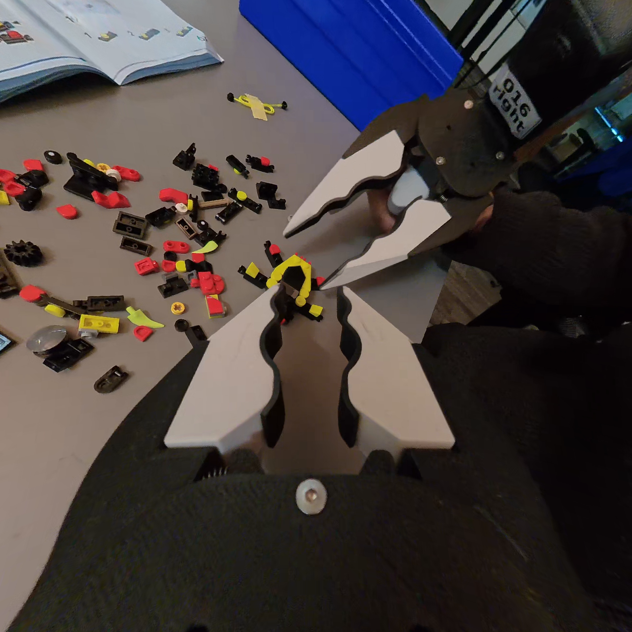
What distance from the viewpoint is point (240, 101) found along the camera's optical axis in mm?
275

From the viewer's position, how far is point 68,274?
0.489 ft

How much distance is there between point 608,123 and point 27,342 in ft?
20.446

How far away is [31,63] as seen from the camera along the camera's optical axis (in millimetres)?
165

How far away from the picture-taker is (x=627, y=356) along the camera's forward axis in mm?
175

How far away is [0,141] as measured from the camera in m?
0.157

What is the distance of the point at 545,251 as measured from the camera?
0.819 feet

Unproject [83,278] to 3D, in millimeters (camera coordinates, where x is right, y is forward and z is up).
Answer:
(-133, 152, 21)

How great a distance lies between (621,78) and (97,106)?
6.201 ft

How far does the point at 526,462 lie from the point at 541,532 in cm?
16.4

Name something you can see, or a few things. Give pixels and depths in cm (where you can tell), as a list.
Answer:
- blue bin [342,44]: 31.9 cm
- taped yellow string [258,104]
- open instruction booklet [85,41]: 20.5 cm

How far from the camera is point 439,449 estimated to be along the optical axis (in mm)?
63

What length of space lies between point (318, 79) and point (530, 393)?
1.443 feet

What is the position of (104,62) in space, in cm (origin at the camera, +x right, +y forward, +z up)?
(-16.6, 20.8, 19.9)

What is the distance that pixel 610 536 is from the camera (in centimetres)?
12.7

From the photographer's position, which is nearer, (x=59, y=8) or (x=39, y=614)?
(x=39, y=614)

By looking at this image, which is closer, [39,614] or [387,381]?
[39,614]

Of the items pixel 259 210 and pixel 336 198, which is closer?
pixel 336 198
